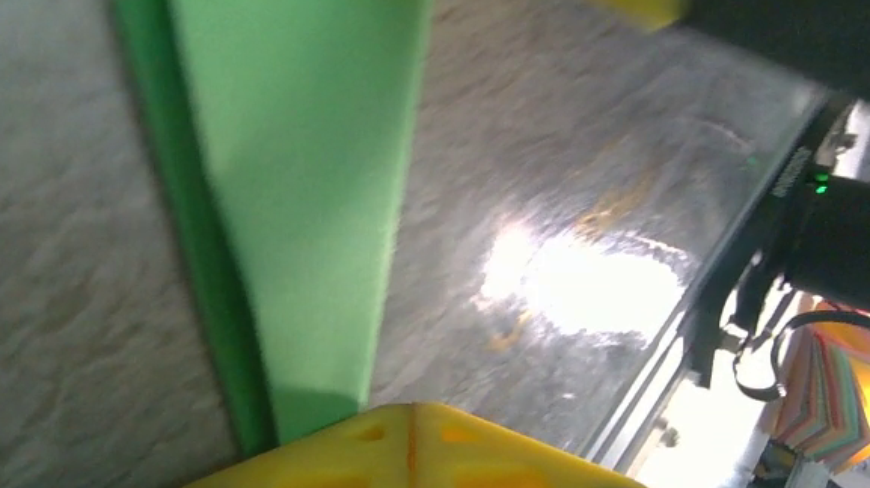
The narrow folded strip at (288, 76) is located 0.059 meters from the end effector's fingertips.
